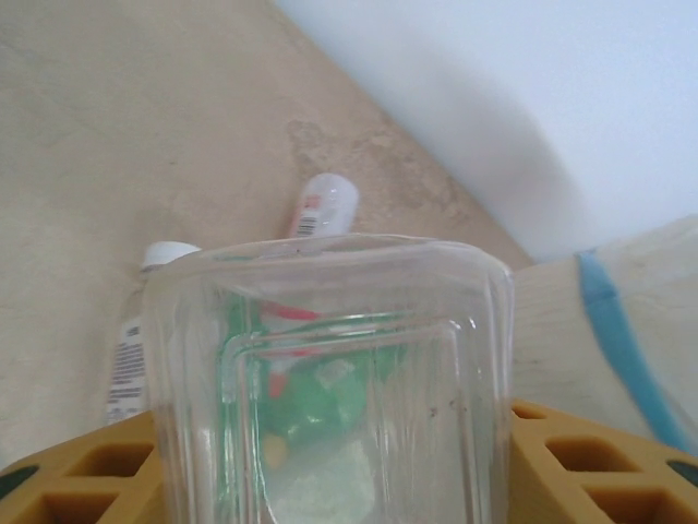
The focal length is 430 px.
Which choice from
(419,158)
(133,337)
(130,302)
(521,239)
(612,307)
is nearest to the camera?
(133,337)

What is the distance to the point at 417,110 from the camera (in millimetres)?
617

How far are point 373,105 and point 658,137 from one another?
40.7 cm

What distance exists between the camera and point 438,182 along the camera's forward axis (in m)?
0.672

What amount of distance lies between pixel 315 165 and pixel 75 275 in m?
0.267

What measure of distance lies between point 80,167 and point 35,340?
0.384 feet

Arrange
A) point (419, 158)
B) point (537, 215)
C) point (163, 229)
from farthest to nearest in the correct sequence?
point (537, 215), point (419, 158), point (163, 229)

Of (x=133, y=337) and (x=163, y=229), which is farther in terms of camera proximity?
(x=163, y=229)

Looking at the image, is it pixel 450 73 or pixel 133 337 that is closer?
pixel 133 337

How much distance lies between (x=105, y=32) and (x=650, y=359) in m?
0.479

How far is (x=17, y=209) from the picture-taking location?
0.836 ft

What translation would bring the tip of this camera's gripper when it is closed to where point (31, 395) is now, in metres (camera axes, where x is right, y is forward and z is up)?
(-0.179, 0.145, -0.043)

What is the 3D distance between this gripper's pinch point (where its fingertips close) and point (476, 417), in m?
0.029

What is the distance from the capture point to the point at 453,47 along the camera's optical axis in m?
0.525

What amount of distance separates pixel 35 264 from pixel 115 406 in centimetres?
9.9

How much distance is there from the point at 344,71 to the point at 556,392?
1.468 feet

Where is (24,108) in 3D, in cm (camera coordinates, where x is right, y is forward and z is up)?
(-20.6, 27.1, 9.7)

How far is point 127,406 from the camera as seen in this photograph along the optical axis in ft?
0.768

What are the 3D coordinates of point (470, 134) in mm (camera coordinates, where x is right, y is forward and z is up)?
(191, 643, 188)

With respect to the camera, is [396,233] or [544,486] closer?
[544,486]

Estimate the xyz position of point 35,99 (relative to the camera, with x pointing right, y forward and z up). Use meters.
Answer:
(-0.203, 0.276, 0.105)

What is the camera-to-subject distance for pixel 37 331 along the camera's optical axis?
24.8 centimetres

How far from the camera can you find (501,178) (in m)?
0.714

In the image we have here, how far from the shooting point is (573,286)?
379 millimetres

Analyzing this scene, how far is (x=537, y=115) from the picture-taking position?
59.5 centimetres

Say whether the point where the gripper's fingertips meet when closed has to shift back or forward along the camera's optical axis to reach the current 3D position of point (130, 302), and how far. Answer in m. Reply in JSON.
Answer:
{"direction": "forward", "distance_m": 0.196}

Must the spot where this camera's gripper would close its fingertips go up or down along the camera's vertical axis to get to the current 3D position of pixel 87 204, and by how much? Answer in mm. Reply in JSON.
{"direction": "up", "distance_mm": 71}
